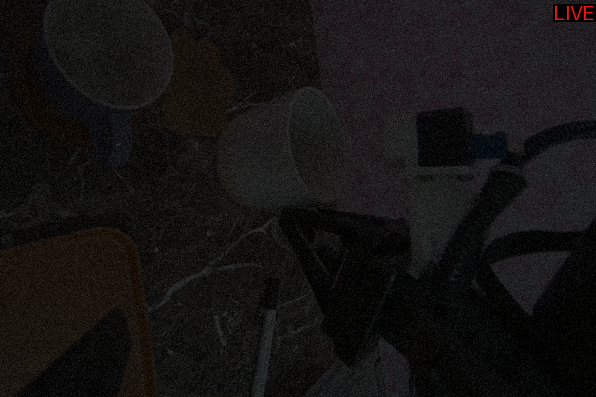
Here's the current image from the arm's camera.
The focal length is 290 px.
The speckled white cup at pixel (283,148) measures 3.2 in across.
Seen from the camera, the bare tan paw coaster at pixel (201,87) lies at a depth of 14.3 in.
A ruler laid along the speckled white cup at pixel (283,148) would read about 4.7 in.
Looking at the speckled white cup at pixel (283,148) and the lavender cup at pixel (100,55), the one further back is the lavender cup.
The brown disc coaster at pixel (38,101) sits 9.6 in from the camera.
